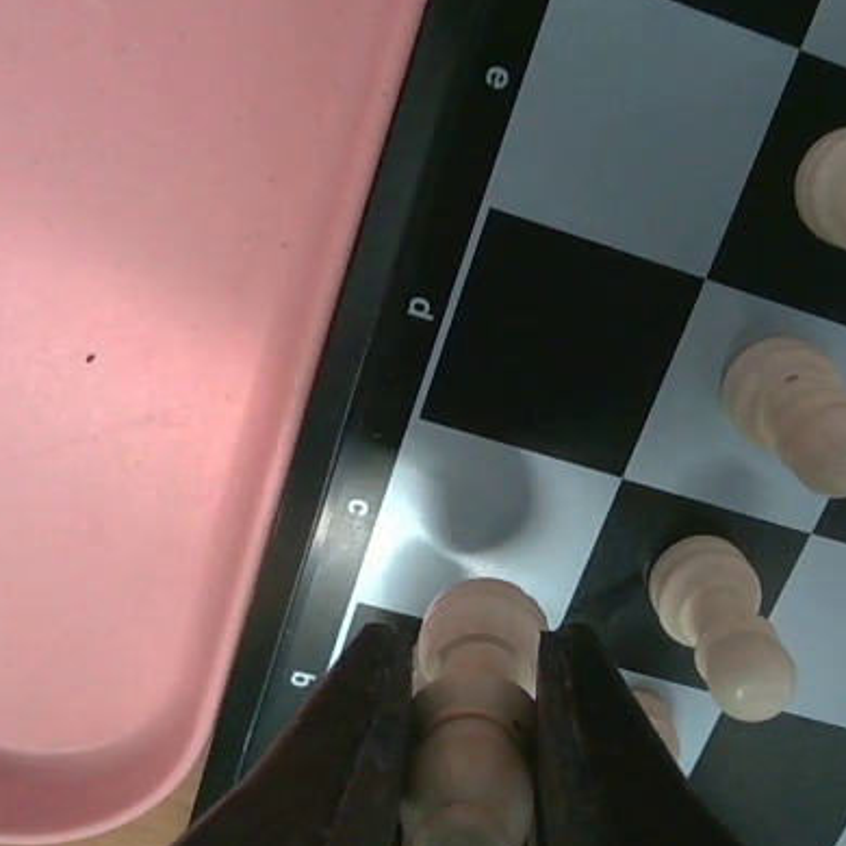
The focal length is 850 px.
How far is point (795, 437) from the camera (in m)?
0.10
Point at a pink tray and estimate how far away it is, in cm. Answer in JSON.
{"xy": [85, 85], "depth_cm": 12.0}
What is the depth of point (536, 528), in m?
0.13
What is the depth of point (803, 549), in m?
0.13
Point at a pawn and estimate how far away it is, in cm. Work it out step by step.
Position in the image: (784, 395)
Endpoints: (772, 453), (841, 384)
Size in the image = √((841 - 772)² + (453 - 384)²) = 98 px
Actual size ≈ 1.2 cm
Distance = focal length · actual size / size in the image = 850 · 1.2 / 98 = 10.4 cm
